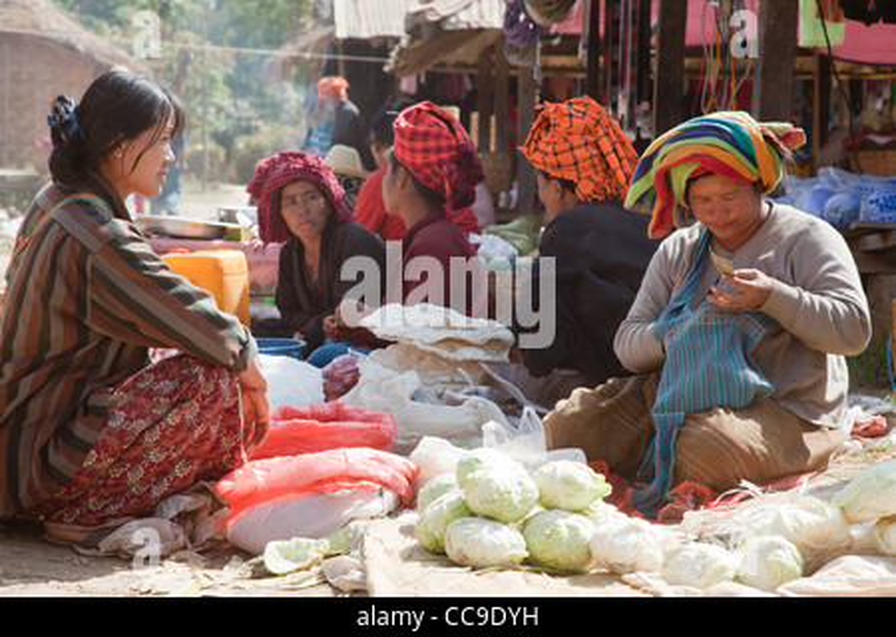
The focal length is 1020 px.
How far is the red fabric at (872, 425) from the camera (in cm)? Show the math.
Endpoints: (851, 431), (888, 425)
Actual span ≈ 14.0 cm
Span in the image = √((888 − 851)² + (431 − 425)²) = 37 px
Distance from the camera = focal length × actual span ÷ span in the image = 1020 × 14.0 ÷ 37 = 385.9 cm
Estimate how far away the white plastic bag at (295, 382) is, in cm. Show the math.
Endpoints: (265, 379), (322, 379)
Actual span ≈ 22.8 cm
Span in the image = 322 − 265 = 57 px
Distance from the camera = focal length × actual span ÷ span in the image = 1020 × 22.8 ÷ 57 = 408.0 cm
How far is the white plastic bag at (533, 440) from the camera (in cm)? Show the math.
Endpoints: (482, 427), (586, 464)
Actual span ≈ 34.6 cm
Span in the image = √((586 − 482)² + (464 − 427)²) = 110 px
Distance from the camera = focal length × actual span ÷ span in the image = 1020 × 34.6 ÷ 110 = 320.8 cm
